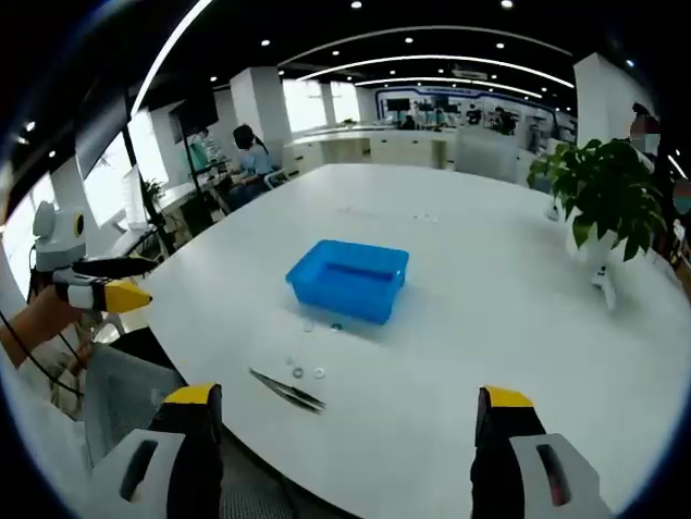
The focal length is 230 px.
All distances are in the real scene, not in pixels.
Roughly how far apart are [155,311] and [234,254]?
0.26 m

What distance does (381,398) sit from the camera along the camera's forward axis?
0.745 feet

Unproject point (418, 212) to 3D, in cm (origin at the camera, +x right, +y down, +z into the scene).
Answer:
(19.6, -12.8, 59.3)

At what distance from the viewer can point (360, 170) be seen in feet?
3.41

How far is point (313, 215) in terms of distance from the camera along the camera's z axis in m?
0.66

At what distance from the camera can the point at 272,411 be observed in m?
0.22

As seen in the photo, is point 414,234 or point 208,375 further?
point 414,234

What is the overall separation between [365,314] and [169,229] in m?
3.01

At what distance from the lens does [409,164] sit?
2.37 metres

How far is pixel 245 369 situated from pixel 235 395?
4.3 cm

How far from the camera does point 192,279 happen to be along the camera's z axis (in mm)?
484

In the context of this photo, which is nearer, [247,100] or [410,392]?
[410,392]

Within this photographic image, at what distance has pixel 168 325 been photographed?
0.36 metres

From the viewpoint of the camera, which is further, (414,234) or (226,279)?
(414,234)

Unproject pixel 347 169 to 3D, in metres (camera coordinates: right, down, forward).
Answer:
(0.010, -0.449, 1.085)

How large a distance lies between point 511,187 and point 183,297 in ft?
3.87

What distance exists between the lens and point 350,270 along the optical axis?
41.9 cm

